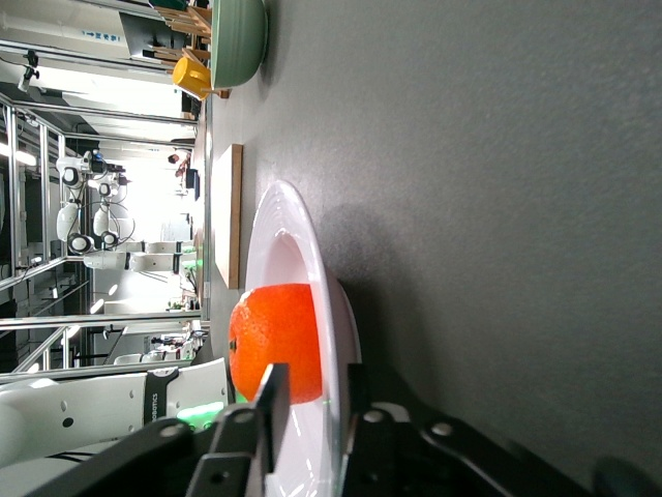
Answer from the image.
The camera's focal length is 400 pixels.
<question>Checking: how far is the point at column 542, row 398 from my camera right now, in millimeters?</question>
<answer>Approximately 101mm.</answer>
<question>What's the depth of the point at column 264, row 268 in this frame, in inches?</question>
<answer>Approximately 11.1in.</answer>
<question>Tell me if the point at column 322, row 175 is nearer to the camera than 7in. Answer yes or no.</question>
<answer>No.</answer>
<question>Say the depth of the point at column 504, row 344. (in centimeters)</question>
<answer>Approximately 11.4cm.</answer>
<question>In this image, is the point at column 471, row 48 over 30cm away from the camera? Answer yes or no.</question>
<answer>No.</answer>
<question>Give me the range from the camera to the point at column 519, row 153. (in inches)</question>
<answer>Approximately 4.3in.</answer>
